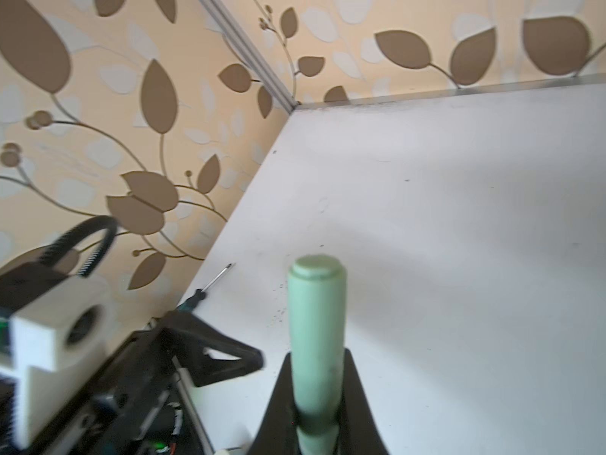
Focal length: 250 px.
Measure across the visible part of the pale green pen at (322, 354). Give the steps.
Real size ≈ 1.4 cm
Edges: (290, 354), (343, 355)
Size in pixels = sqrt((343 - 290)^2 + (355 - 354)^2) = 53 px
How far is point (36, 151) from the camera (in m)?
0.502
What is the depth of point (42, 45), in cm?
47.9
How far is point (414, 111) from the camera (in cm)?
50.8
